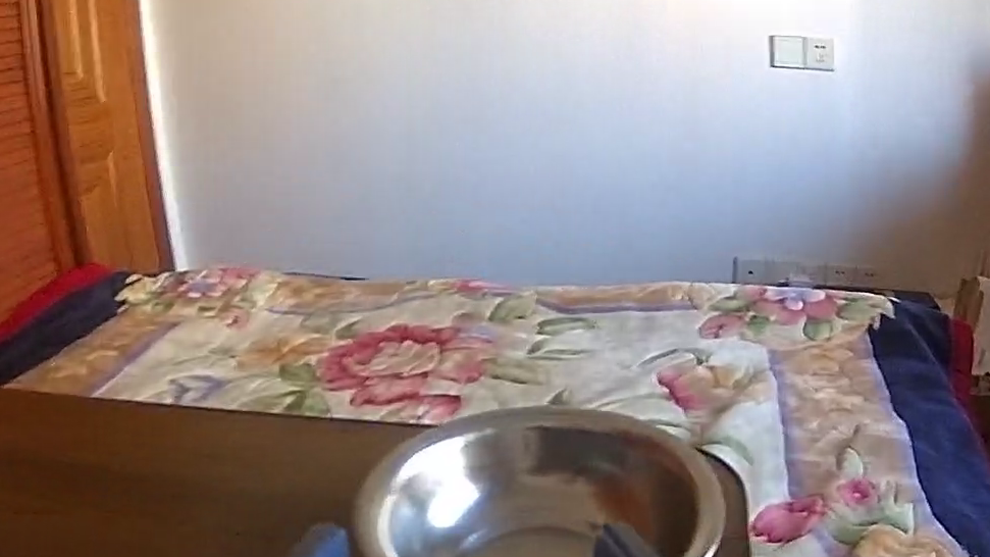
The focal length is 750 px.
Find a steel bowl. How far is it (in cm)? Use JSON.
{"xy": [484, 519], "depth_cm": 28.9}
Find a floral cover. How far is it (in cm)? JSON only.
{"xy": [768, 376], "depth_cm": 96.8}
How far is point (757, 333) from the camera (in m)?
1.086
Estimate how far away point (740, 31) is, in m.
1.637
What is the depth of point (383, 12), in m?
1.846
